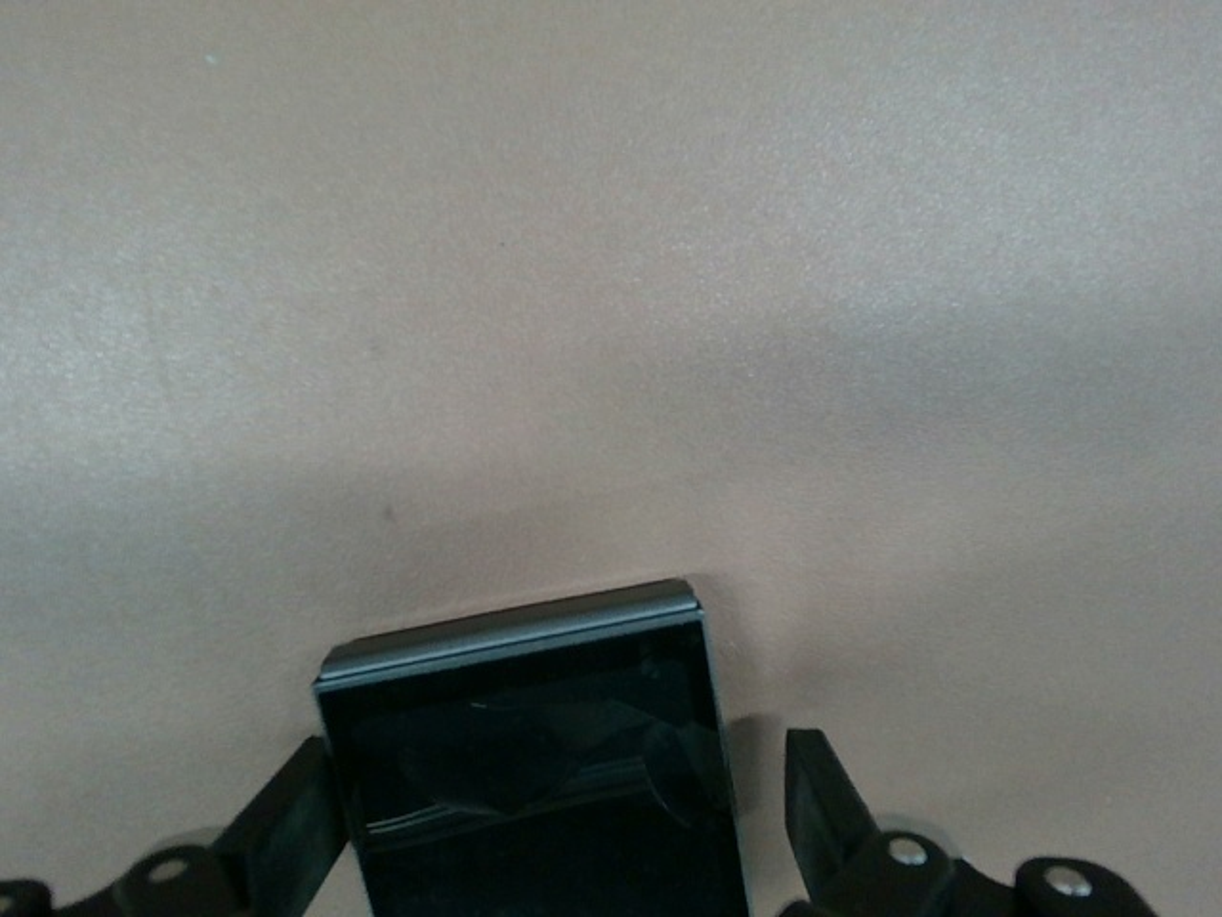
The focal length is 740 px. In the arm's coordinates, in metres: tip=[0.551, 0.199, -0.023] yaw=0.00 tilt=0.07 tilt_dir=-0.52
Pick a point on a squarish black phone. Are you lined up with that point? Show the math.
Squarish black phone: at (535, 765)
Going straight down, the gripper lands at: (570, 746)
Gap right in the image ≈ -0.006 m
Gap up in the image ≈ 0.011 m (as if seen from straight overhead; perspective puts the point's pixel below the landing spot)
Image right, in the arm's axes = (cos(yaw), sin(yaw)) = (cos(0.00), sin(0.00)) = (1.000, 0.000)
Image up, in the arm's axes = (-sin(yaw), cos(yaw)) = (0.000, 1.000)
Move = gap right * image right + gap up * image up = -0.006 * (1.000, 0.000) + 0.011 * (0.000, 1.000) = (-0.006, 0.011) m
New position = tip + move = (0.551, 0.199) + (-0.006, 0.011) = (0.545, 0.210) m
Distance to move = sqrt((-0.006)^2 + 0.011^2) = 0.013 m
Lined up (within 0.02 m)? 0.013 < 0.02, so yes
